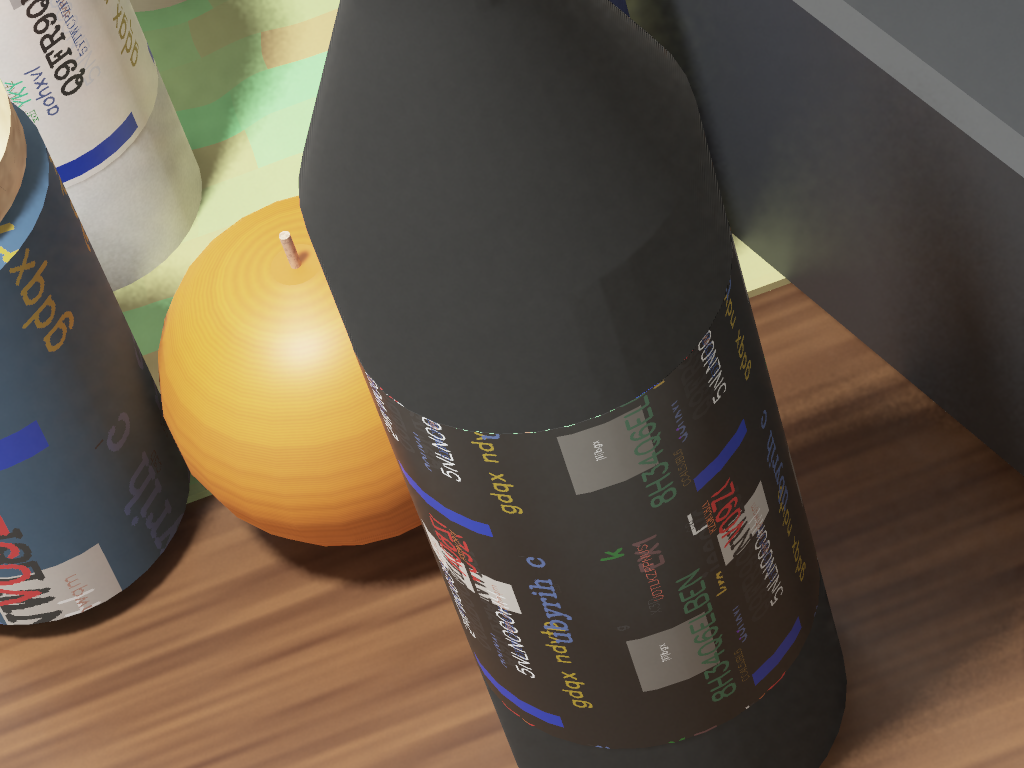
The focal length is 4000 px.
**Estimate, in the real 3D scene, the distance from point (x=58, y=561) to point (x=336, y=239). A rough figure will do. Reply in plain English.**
Somewhere around 0.20 metres.

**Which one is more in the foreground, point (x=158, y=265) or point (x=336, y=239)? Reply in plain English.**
Pretty sure it's point (x=336, y=239).

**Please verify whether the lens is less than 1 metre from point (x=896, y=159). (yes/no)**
Yes.

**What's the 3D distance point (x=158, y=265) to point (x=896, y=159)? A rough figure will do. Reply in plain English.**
roughly 0.23 metres

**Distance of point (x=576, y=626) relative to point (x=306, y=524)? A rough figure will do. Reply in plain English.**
About 0.11 metres.

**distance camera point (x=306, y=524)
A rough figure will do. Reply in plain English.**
0.89 metres, roughly.

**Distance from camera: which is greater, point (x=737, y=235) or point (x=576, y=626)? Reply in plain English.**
Point (x=737, y=235) is the more distant one.

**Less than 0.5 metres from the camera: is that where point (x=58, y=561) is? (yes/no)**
No.

